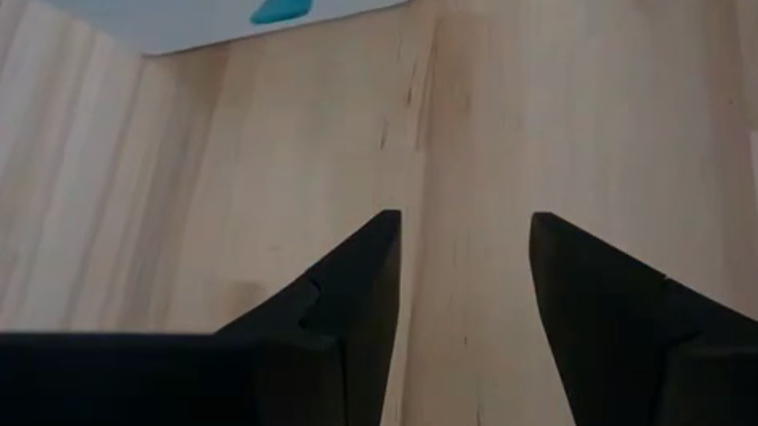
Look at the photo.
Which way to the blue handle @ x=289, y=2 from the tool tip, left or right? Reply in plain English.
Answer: Left.
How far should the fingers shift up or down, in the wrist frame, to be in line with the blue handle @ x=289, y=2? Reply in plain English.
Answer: Moving 3.8cm up aligns it.
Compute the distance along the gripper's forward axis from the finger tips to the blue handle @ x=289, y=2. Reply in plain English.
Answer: 14.6cm from the fingertips.
